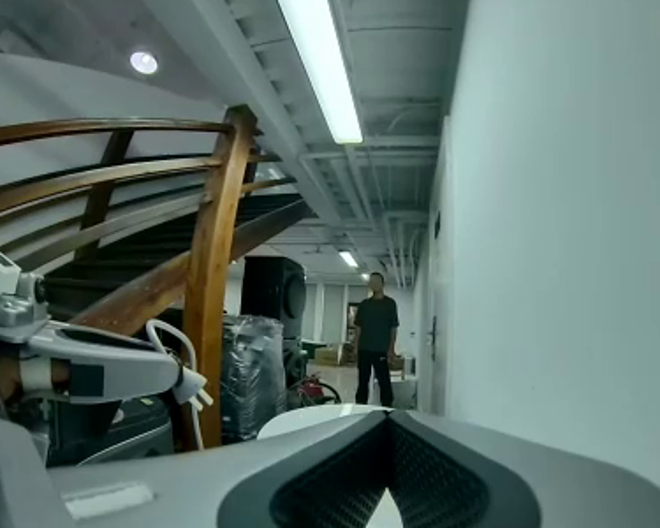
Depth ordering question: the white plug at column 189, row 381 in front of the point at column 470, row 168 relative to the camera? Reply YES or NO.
YES

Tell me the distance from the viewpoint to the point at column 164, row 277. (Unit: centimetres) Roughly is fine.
123 cm

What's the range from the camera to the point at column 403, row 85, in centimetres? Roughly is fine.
143 cm

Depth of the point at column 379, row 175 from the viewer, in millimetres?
2205 mm

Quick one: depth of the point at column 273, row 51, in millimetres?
1339 mm

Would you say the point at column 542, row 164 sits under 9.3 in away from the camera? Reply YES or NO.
NO

